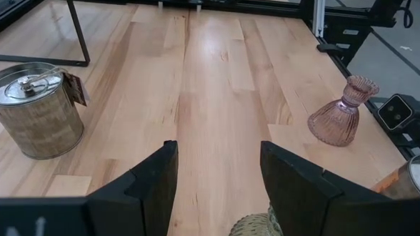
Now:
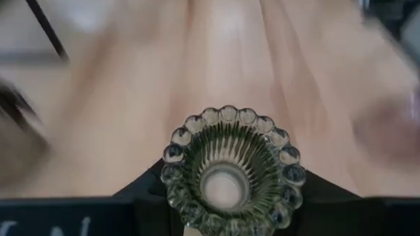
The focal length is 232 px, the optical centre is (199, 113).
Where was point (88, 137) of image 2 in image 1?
[115, 122]
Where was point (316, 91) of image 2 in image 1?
[283, 98]
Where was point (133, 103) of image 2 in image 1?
[148, 99]
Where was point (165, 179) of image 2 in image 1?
on the gripper
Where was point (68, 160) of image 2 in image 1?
[101, 137]
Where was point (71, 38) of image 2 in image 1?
[89, 47]
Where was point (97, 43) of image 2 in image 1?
[113, 52]
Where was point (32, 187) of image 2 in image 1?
[75, 154]
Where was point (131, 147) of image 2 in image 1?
[149, 130]
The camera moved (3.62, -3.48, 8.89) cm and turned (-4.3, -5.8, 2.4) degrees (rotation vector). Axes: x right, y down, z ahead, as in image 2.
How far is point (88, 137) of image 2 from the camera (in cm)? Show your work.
In image 1: (115, 122)
Lens distortion: small
Without the rotation = (115, 122) rotated by (4.3, 5.8, -2.4) degrees = (141, 107)
Parallax in x = 141 - 88 = 53 px
Pixels from centre = 141 - 199 = -58 px
Depth = (focal length * move right - pixels from centre * move ahead) / parallax = (232 * 3.62 - (-58) * 8.89) / 53 = (839.84 - (-515.62)) / 53 = 1355.46 / 53 = 25.6 cm
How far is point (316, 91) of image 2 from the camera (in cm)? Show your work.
In image 1: (283, 98)
Lens distortion: small
Without the rotation = (283, 98) rotated by (4.3, 5.8, -2.4) degrees = (310, 75)
Parallax in y = 75 - 91 = -16 px
Pixels from centre = 75 - 113 = -38 px
Depth = (focal length * move down - pixels from centre * move ahead) / parallax = (232 * (-3.48) - (-38) * 8.89) / (-16) = (-807.36 - (-337.82)) / (-16) = -469.54 / (-16) = 29.3 cm
